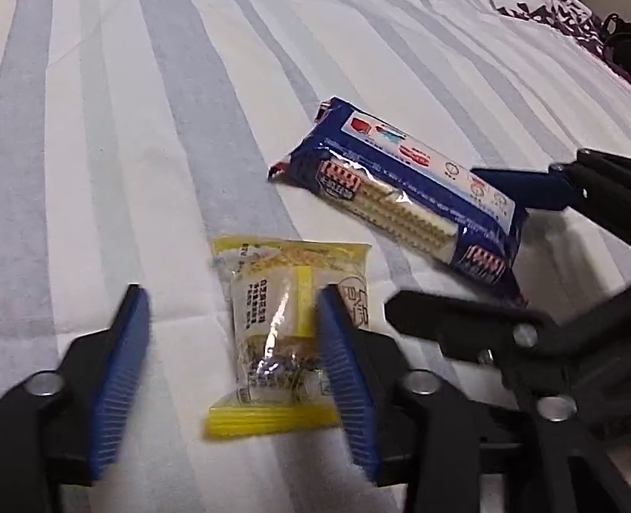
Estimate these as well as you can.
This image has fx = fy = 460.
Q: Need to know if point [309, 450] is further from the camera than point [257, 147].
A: No
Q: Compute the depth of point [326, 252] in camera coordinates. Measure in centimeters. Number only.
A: 14.9
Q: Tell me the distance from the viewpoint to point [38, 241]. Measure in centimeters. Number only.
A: 14.0
